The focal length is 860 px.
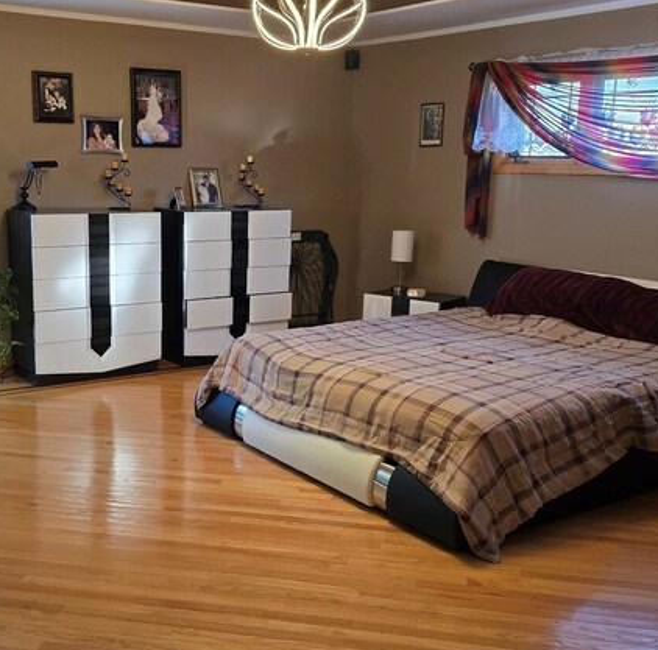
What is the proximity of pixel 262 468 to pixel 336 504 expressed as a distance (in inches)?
20.5

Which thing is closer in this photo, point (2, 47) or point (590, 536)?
point (590, 536)

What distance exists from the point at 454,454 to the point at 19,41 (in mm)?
3864

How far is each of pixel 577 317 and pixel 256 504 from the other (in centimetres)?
222

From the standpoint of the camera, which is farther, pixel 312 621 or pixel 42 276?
pixel 42 276

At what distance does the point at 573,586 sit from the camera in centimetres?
304

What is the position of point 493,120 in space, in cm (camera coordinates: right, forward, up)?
(108, 575, 135)

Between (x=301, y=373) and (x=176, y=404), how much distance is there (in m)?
1.29

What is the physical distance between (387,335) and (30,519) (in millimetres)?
2137

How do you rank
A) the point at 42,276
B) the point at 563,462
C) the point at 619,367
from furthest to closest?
1. the point at 42,276
2. the point at 619,367
3. the point at 563,462

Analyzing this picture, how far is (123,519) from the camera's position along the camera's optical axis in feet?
11.1

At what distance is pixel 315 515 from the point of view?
3549mm

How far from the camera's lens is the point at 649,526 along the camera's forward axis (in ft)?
11.8

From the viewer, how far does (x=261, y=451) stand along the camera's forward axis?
421cm

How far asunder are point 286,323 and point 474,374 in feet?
8.81

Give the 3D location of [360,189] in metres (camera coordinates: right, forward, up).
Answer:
(0.25, 6.88, 1.08)

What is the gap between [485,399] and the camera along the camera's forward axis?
11.4 feet

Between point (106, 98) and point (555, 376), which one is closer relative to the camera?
point (555, 376)

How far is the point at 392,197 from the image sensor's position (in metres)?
6.63

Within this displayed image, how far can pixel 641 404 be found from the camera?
3.75m

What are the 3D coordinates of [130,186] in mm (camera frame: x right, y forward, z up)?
(-1381, 5868, 963)

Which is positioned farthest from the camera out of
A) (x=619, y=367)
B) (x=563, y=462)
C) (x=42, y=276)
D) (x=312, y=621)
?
(x=42, y=276)

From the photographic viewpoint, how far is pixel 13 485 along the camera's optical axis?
3687 millimetres
